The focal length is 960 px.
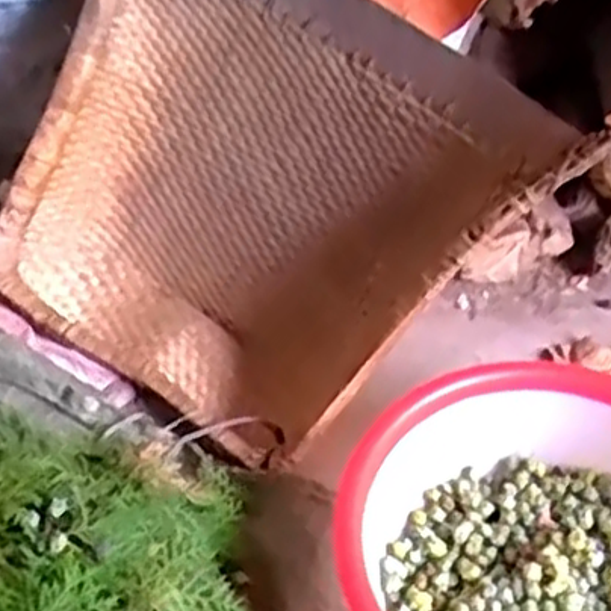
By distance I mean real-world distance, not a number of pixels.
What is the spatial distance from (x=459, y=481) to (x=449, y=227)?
0.751 feet

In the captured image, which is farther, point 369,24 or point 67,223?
point 67,223

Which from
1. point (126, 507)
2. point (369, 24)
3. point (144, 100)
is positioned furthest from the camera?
point (144, 100)

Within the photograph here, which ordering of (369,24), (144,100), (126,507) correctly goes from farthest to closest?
(144,100)
(369,24)
(126,507)

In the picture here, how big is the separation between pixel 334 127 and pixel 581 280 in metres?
0.35

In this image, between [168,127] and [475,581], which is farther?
[168,127]

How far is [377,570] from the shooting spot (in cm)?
79.3

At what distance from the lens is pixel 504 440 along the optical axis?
883 millimetres

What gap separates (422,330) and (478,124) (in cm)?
26.8

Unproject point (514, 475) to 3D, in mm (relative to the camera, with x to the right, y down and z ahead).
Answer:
(191, 156, 861)

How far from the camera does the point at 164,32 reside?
91.8cm

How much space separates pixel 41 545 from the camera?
28.12 inches

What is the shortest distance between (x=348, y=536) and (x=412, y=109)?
0.38m

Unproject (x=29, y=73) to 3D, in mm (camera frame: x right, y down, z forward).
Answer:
(-285, -241, 1029)

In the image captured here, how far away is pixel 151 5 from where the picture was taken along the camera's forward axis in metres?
0.91

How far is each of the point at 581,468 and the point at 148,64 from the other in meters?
0.56

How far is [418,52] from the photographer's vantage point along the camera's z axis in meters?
0.84

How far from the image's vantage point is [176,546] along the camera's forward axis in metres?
0.75

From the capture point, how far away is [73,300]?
38.42 inches

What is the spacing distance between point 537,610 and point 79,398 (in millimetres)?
433

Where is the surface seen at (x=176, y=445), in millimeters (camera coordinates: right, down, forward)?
(-112, 123, 851)

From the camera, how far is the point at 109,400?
91.0 cm

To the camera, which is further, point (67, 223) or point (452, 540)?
point (67, 223)
